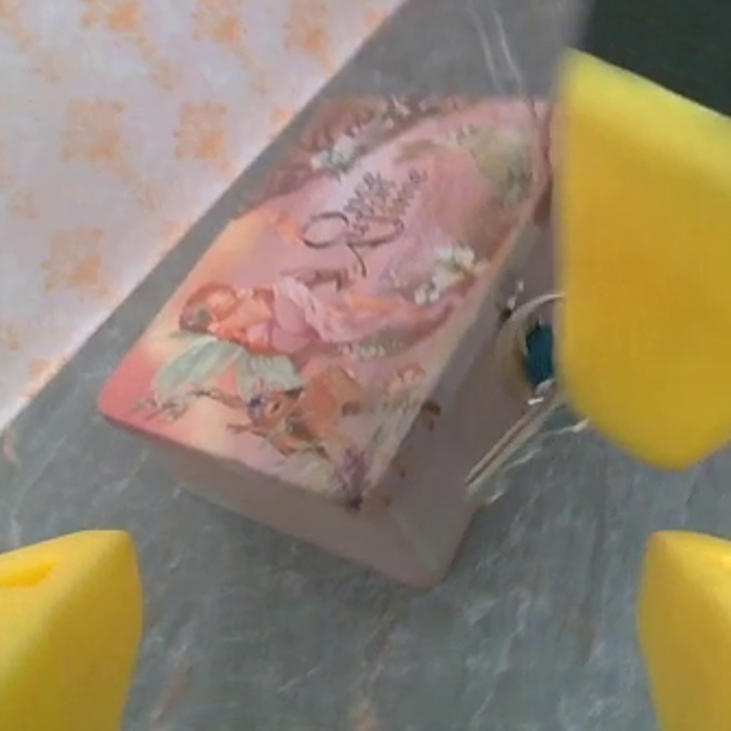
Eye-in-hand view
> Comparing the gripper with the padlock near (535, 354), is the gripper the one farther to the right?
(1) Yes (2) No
(2) No
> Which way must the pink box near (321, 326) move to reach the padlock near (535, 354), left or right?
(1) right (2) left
(1) right
